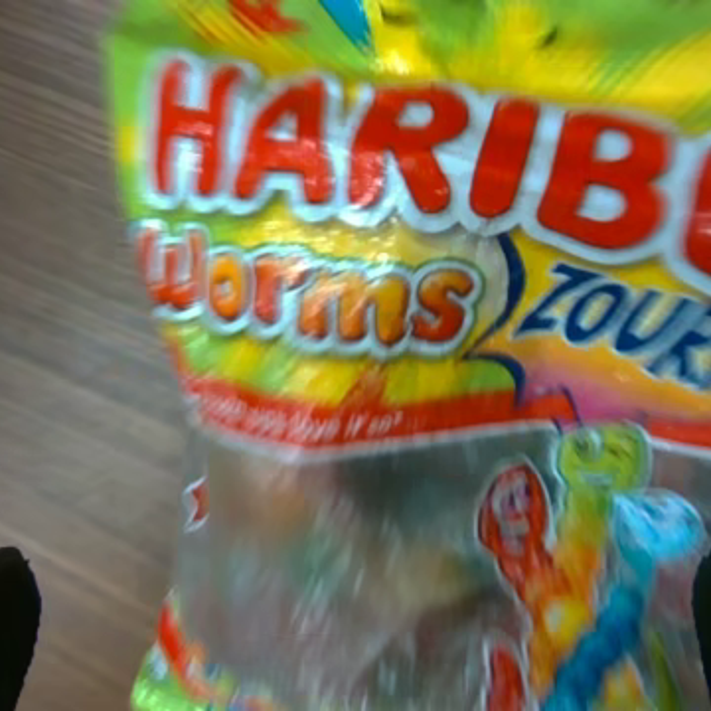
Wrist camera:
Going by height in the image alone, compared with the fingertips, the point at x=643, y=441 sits higher.
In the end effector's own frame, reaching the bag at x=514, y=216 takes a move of 24 millimetres right, 47 millimetres up and 32 millimetres forward.
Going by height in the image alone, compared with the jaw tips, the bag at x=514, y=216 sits higher.
